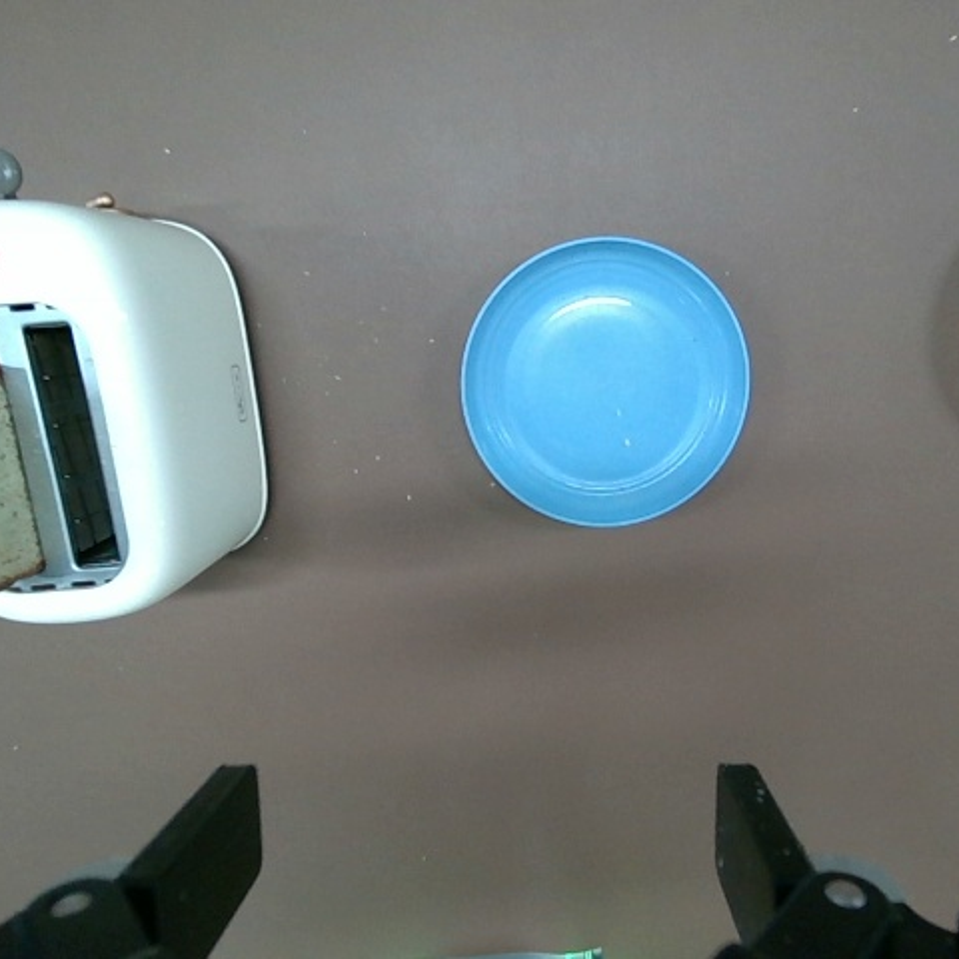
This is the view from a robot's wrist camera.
Distance of the toaster near <104, 310> relative to the blue plate near <606, 360>?
1. 0.308 m
2. 0.206 m
3. 0.138 m
1.
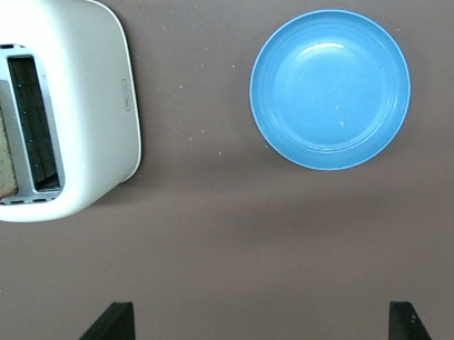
Distance of the blue plate near <329, 82> relative to the toaster near <53, 49>?
1. 0.307 m
2. 0.682 m
3. 0.206 m
4. 0.458 m
1.
